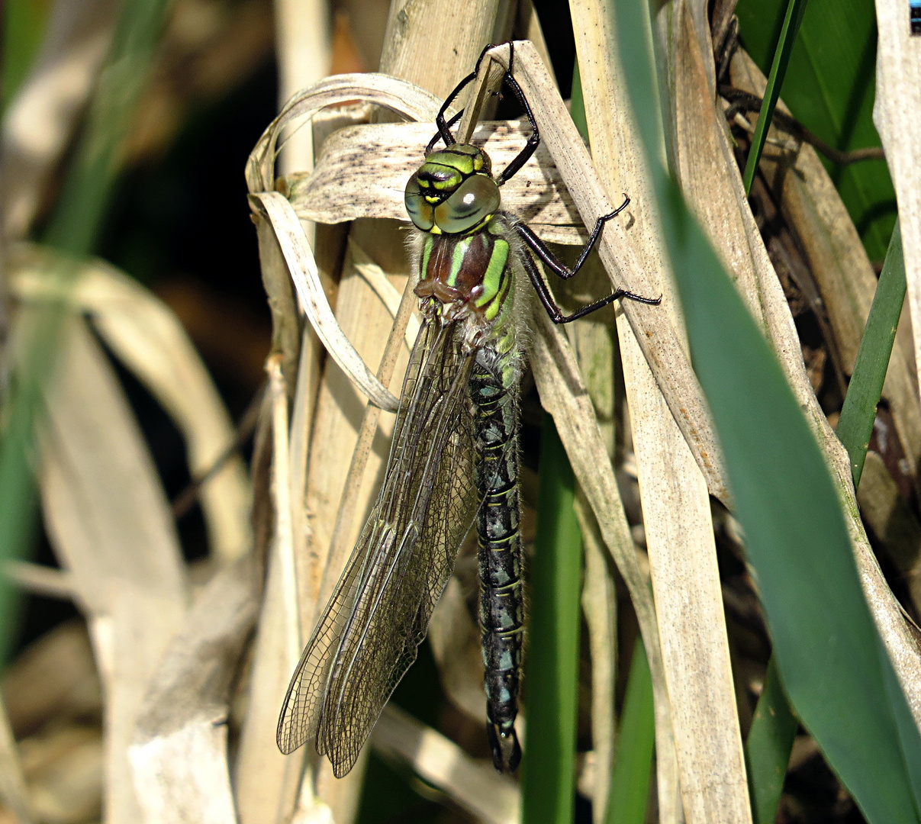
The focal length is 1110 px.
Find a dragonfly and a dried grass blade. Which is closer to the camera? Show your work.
Dragonfly: at (443, 458), depth ≈ 11.5 cm
Dried grass blade: at (668, 479), depth ≈ 9.4 cm
Compare the depths: 9.4 < 11.5
Closer: dried grass blade
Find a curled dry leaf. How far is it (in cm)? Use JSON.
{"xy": [404, 156], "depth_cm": 10.4}
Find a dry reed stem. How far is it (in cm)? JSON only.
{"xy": [622, 263], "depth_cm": 9.5}
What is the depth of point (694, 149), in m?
0.094
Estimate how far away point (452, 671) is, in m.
0.120
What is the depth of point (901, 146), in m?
0.085
